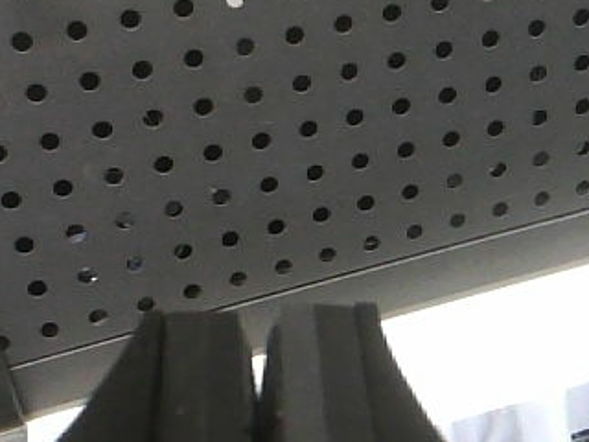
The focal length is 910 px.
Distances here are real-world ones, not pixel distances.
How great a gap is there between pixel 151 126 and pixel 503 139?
0.120 meters

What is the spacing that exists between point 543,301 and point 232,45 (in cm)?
14.9

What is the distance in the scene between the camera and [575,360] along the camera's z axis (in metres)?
0.330

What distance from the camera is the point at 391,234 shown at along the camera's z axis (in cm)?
31.8

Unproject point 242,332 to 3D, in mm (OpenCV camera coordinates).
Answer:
(-6, 13, 107)

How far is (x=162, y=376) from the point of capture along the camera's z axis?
3.74 inches

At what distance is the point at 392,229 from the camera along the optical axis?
1.041 feet

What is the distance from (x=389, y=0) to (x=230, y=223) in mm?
88

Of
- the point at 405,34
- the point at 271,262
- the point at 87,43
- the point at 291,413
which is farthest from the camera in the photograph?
the point at 271,262

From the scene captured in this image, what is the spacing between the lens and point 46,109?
0.268m

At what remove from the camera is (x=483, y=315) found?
0.332 metres

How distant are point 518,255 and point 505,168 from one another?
0.117ft

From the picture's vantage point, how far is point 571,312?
330 mm

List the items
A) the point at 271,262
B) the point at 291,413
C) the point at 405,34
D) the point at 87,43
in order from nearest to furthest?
1. the point at 291,413
2. the point at 87,43
3. the point at 405,34
4. the point at 271,262

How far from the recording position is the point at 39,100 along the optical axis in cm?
26.9

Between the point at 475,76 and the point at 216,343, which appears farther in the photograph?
the point at 475,76

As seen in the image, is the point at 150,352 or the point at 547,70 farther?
the point at 547,70

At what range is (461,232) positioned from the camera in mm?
325

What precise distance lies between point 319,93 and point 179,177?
0.172 feet

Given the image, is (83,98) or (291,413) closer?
(291,413)

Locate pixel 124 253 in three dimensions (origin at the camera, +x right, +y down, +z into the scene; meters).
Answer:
(-0.055, 0.010, 0.295)

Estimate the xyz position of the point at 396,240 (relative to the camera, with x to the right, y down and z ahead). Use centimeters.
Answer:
(3.5, 0.7, 32.0)
